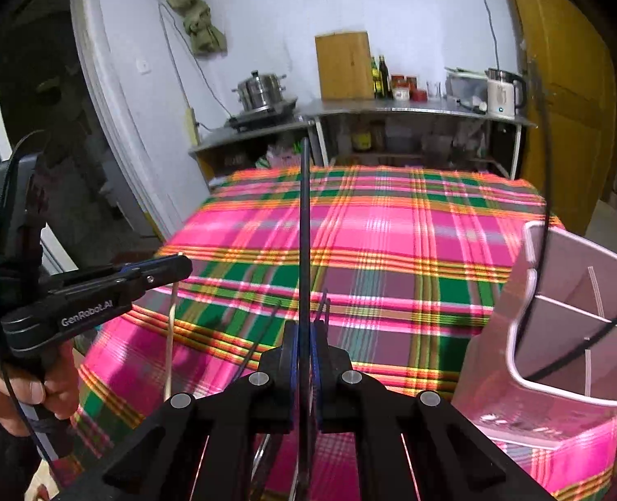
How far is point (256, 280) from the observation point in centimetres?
31.6

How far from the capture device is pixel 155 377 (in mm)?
230

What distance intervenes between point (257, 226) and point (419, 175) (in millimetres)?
330

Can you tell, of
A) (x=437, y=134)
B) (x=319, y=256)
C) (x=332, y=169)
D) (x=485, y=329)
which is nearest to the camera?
(x=485, y=329)

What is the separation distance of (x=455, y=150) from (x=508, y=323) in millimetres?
1456

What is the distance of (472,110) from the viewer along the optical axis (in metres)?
0.863

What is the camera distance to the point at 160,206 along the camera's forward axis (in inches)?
46.11

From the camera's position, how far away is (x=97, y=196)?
211.4 centimetres

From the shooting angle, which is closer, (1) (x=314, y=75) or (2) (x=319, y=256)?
(2) (x=319, y=256)

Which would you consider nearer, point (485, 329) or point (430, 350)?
point (485, 329)

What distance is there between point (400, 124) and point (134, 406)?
5.123 ft

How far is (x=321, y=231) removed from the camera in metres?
0.359

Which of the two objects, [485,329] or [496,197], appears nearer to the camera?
[485,329]

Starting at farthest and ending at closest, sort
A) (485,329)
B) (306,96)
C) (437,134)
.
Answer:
(306,96), (437,134), (485,329)

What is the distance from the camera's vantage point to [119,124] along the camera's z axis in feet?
2.769

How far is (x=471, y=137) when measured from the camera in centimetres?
112.4

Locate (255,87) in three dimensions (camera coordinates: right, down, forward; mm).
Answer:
(-268, -860, 1103)

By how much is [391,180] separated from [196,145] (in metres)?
1.226

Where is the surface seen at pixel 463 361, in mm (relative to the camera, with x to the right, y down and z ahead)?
(146, 101, 186)

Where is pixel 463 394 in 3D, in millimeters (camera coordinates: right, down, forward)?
(127, 113, 150)

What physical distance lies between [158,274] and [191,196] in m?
1.362

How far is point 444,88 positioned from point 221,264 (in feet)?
4.975

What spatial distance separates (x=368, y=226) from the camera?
1.141 ft
